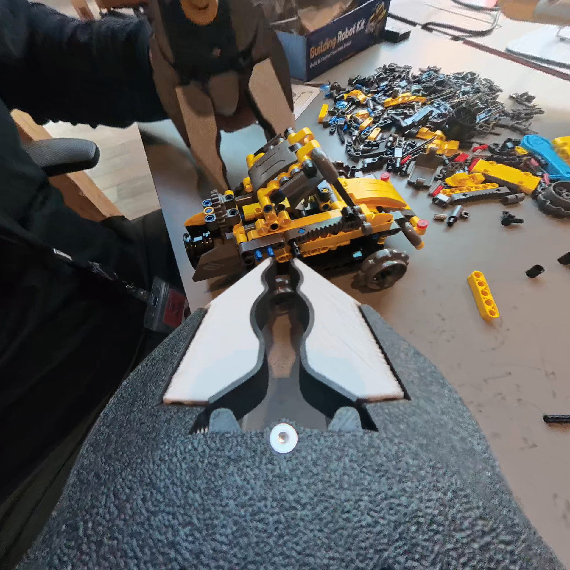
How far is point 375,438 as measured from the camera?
5.2 centimetres

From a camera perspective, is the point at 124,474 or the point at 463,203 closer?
the point at 124,474

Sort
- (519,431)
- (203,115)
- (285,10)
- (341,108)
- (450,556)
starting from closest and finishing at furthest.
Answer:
(450,556)
(519,431)
(203,115)
(341,108)
(285,10)

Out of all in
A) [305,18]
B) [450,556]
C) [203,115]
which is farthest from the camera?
[305,18]

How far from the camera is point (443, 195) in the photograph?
23.4cm

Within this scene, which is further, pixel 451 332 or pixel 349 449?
pixel 451 332

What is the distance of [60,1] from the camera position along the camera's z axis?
3.04 m

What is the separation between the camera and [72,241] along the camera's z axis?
0.825ft

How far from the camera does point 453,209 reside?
0.768 feet

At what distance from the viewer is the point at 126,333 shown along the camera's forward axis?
0.27m

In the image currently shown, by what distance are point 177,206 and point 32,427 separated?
235mm

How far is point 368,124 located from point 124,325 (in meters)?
0.39

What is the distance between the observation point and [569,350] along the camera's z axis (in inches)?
6.39

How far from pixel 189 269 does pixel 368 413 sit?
201 mm

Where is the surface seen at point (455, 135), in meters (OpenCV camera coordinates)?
(0.198, -0.175, 0.278)

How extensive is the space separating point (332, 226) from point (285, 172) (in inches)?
1.75

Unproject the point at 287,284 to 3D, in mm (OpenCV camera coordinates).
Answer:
(2, -1, 157)

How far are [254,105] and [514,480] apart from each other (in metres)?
0.30

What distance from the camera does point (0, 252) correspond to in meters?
0.18

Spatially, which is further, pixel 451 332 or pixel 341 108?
pixel 341 108

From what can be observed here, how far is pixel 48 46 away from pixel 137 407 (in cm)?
40.6

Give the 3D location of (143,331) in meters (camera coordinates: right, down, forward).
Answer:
(-0.175, 0.057, 0.295)

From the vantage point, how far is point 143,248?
0.36 metres
